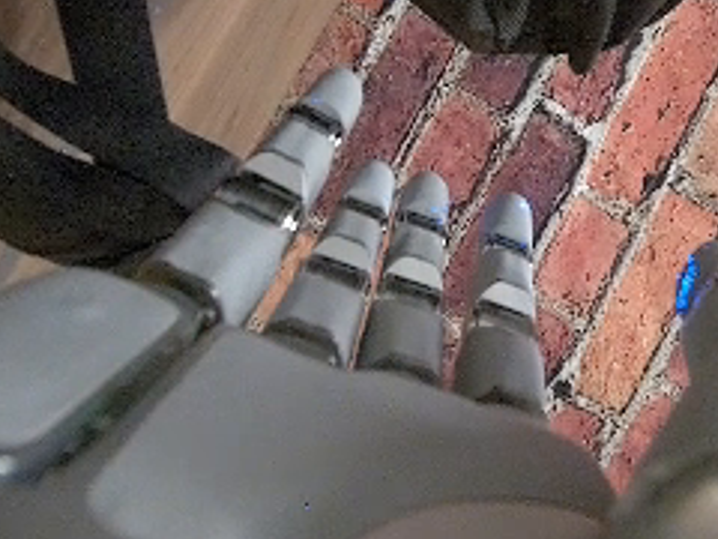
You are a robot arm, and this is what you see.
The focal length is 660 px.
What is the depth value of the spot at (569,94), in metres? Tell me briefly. Looks like 0.555 meters.
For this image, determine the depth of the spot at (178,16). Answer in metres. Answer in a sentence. The spot at (178,16) sits about 0.342 meters away.
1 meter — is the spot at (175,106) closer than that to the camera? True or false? true
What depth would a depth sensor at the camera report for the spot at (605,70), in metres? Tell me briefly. Maybe 0.551 meters.
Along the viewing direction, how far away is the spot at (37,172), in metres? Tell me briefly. Maybe 0.181 meters.
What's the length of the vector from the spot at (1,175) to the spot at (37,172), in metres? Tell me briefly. roughly 0.008 meters
